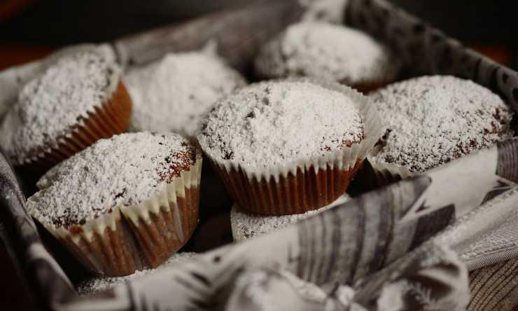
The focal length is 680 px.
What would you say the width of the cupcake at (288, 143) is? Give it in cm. I'd put it at 6.8 centimeters.
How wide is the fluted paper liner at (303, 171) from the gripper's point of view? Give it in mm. Just about 63 millimeters.
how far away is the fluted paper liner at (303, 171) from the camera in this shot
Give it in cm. About 26.2 centimeters.
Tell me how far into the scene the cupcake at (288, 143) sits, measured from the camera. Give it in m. About 0.259 meters.
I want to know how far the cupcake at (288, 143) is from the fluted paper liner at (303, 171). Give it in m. Around 0.012 meters, point to point.
